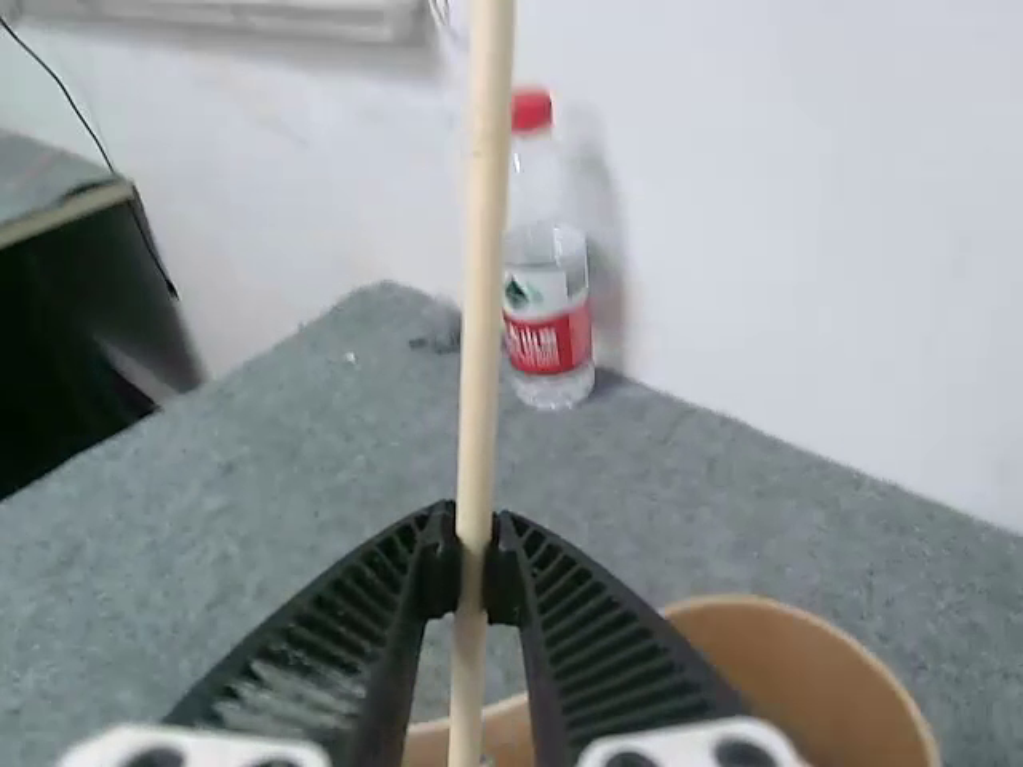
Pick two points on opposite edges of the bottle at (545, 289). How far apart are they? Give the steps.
True span ≈ 23.8 cm
Endpoints: (532, 89), (553, 408)
Span in pixels = √((553 - 532)² + (408 - 89)²) = 320 px
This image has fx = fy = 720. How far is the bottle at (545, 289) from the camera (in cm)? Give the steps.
Depth = focal length × true span / span in pixels = 720 × 23.8 / 320 = 53.5 cm
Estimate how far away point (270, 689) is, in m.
0.083
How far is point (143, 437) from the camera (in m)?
0.635
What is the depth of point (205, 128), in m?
0.920
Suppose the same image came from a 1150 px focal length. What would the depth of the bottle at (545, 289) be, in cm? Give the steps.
Depth = focal length × true span / span in pixels = 1150 × 23.8 / 320 = 85.5 cm
